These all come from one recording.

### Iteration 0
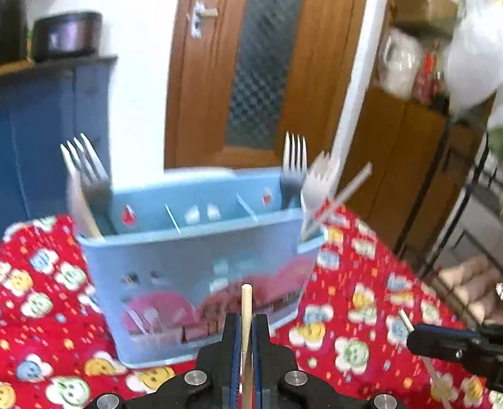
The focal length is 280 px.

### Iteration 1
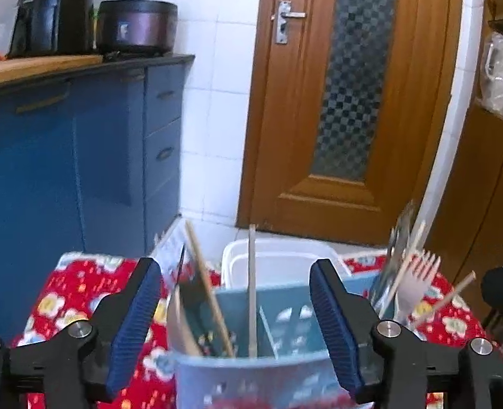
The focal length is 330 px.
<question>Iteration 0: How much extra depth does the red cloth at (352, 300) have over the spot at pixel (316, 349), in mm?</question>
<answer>77 mm.</answer>
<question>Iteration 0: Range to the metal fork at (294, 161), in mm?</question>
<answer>258 mm.</answer>
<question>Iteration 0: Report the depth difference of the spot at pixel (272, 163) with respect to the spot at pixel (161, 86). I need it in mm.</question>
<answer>263 mm.</answer>
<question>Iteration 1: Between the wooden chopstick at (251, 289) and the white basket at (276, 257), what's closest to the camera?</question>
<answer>The wooden chopstick.</answer>
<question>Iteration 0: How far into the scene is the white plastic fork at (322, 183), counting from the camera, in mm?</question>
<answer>247 mm.</answer>
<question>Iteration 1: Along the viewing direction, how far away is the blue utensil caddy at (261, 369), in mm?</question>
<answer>171 mm.</answer>
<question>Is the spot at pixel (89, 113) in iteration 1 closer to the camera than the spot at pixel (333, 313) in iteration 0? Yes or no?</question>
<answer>No.</answer>
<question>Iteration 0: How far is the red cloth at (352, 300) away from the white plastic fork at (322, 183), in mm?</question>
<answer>160 mm.</answer>
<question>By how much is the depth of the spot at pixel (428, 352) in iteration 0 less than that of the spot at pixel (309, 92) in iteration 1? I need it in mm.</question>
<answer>1136 mm.</answer>
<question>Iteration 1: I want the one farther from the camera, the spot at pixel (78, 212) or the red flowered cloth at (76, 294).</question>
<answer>The spot at pixel (78, 212).</answer>
